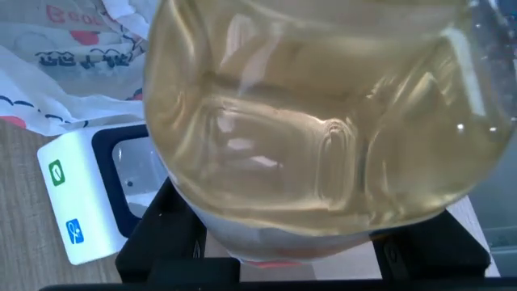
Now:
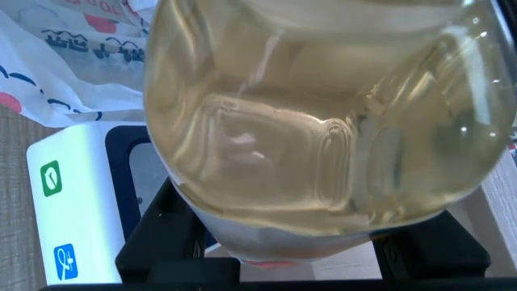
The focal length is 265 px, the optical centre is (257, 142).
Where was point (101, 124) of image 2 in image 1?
[88, 130]
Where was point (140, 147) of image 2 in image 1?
[119, 145]
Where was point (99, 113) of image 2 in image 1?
[86, 121]
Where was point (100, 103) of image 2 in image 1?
[86, 113]
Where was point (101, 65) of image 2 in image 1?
[88, 74]
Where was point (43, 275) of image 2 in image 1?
[60, 241]
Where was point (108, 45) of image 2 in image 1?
[93, 56]
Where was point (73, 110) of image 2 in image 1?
[64, 121]
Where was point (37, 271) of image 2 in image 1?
[56, 238]
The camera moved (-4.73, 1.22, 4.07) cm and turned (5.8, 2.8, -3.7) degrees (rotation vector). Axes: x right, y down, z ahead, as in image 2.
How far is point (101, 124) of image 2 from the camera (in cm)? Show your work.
Same point in image 1: (88, 130)
Lens distortion: small
Corrected for the turn = (88, 130) rotated by (-5.8, -2.8, 3.7) degrees = (70, 145)
Shift in x = 70 - 101 = -31 px
Pixels from centre = 70 - 257 = -187 px
Depth = (focal length * move right - pixels from centre * move ahead) / shift = (265 * (-4.73) - (-187) * 4.07) / (-31) = (-1253.45 - (-761.09)) / (-31) = -492.36 / (-31) = 15.9 cm
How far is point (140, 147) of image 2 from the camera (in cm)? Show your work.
Same point in image 1: (119, 145)
Lens distortion: small
Corrected for the turn = (119, 145) rotated by (-5.8, -2.8, 3.7) degrees = (101, 163)
Shift in x = 101 - 140 = -39 px
Pixels from centre = 101 - 257 = -156 px
Depth = (focal length * move right - pixels from centre * move ahead) / shift = (265 * (-4.73) - (-156) * 4.07) / (-39) = (-1253.45 - (-634.92)) / (-39) = -618.53 / (-39) = 15.9 cm
